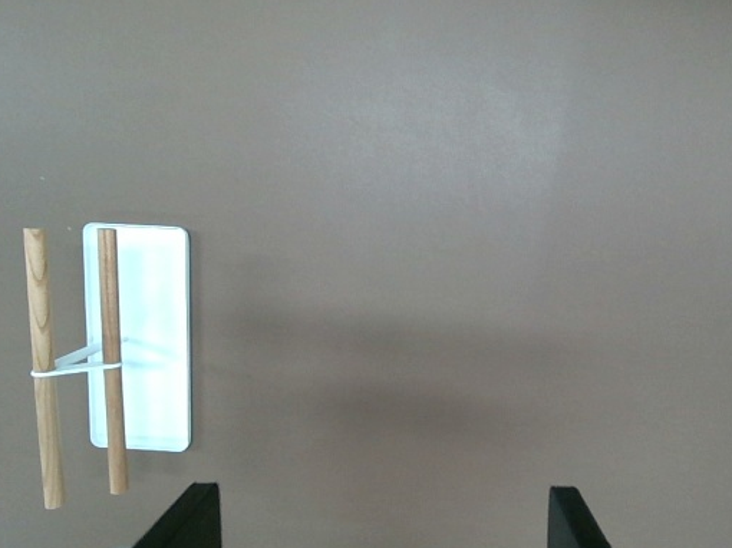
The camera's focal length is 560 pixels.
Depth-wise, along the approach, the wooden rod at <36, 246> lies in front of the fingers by 10in.
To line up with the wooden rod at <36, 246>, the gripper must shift left.
